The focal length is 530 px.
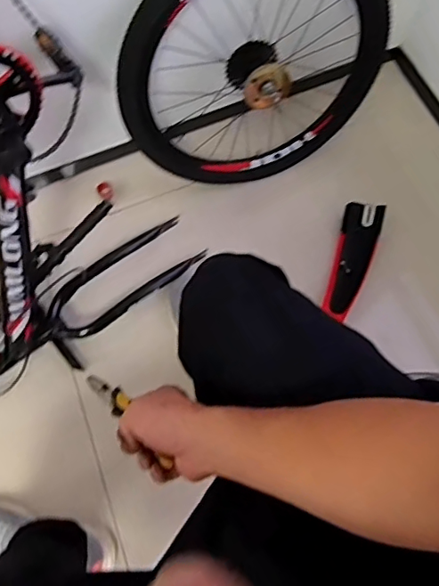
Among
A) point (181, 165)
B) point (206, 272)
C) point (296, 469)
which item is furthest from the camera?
point (181, 165)

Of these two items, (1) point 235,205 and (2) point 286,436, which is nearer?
(2) point 286,436

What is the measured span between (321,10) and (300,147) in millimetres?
304

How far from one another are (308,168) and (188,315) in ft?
2.27

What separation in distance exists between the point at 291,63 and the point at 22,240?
0.60 metres

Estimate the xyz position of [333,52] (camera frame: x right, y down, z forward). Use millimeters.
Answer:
(223, -472, 1000)

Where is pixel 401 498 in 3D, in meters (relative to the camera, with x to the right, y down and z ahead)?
(0.121, 0.135, 0.392)

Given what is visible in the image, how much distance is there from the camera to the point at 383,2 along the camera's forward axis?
0.93 metres

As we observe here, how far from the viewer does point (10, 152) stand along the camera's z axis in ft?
2.01

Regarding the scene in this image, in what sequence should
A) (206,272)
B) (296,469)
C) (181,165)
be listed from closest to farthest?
1. (296,469)
2. (206,272)
3. (181,165)

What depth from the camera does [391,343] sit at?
111.8 centimetres

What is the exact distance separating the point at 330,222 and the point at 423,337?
0.30 m

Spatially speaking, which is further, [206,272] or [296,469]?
[206,272]

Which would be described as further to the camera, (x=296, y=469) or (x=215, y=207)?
(x=215, y=207)

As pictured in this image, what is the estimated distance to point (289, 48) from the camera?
0.97 metres

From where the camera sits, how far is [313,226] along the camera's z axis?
120.1cm

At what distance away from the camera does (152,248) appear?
1.15m

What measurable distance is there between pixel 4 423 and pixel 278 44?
892mm

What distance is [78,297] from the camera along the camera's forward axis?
1.11 meters

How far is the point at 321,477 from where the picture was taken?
432 mm

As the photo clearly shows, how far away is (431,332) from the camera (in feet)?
3.66

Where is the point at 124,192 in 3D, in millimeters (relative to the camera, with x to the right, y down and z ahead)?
(-214, -229, 1171)

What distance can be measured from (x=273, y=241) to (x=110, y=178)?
40.5 cm
